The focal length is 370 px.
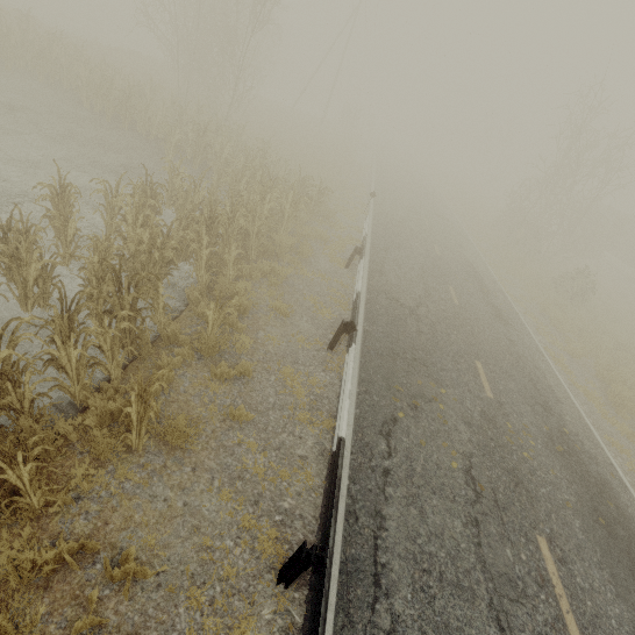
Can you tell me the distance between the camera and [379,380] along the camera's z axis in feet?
27.3

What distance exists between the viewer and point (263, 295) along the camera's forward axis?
9.37m

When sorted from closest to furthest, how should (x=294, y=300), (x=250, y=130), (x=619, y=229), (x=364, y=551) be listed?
(x=364, y=551) → (x=294, y=300) → (x=250, y=130) → (x=619, y=229)

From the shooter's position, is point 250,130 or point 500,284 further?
point 250,130

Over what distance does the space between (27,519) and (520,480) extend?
805 centimetres

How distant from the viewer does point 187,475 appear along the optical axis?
199 inches

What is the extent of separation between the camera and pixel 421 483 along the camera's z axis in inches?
252

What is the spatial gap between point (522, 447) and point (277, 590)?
644 centimetres

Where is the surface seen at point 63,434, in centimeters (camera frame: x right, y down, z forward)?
(-351, 161, 494)

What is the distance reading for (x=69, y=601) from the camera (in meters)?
3.55

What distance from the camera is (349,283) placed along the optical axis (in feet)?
39.8

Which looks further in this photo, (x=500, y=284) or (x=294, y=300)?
(x=500, y=284)

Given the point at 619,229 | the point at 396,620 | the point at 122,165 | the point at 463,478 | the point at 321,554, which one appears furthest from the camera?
the point at 619,229

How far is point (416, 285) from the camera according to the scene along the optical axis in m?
13.8

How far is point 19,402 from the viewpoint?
176 inches

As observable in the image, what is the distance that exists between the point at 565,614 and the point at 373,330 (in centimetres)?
634

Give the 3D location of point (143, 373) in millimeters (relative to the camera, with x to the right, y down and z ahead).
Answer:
(-2963, 958, 6176)

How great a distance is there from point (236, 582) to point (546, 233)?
96.3ft

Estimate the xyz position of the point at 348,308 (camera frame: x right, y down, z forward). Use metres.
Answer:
(0.85, -0.24, 10.56)

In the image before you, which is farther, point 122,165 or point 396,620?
point 122,165
